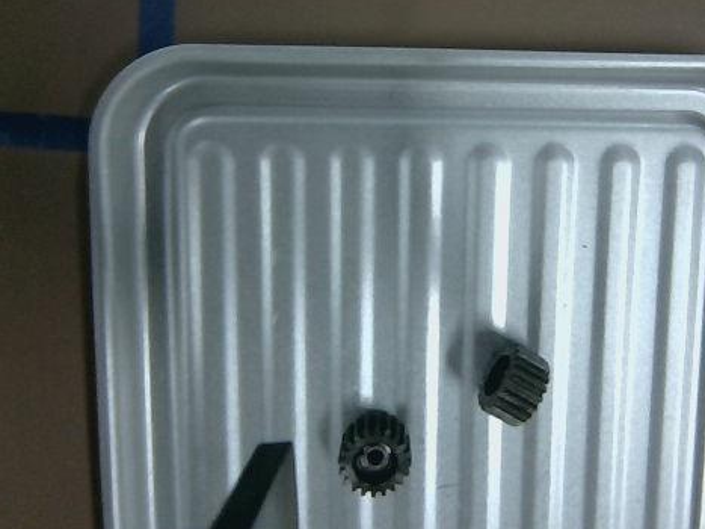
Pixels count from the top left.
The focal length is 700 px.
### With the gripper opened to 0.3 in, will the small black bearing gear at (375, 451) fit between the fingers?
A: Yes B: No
B

